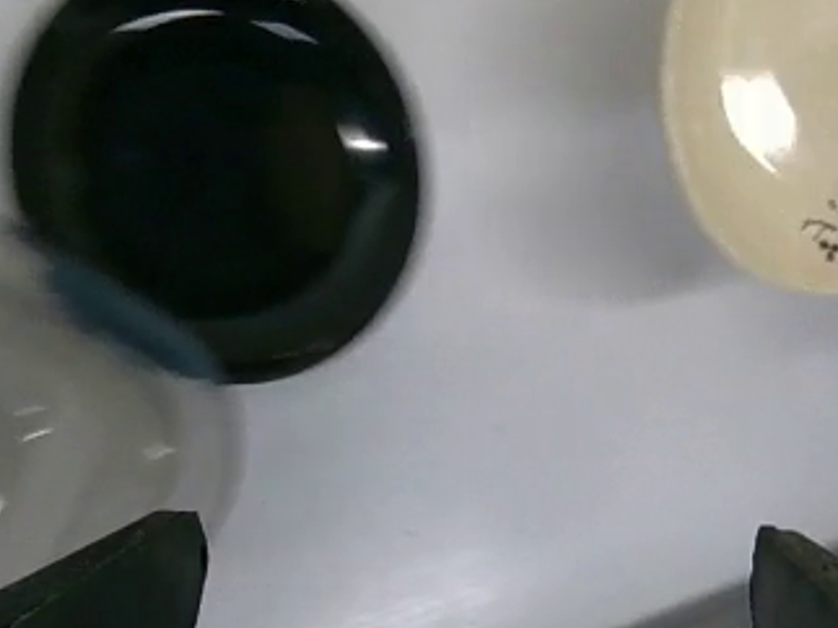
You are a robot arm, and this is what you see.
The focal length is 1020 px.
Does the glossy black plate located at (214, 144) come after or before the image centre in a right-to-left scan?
after
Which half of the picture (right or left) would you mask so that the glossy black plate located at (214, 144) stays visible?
right
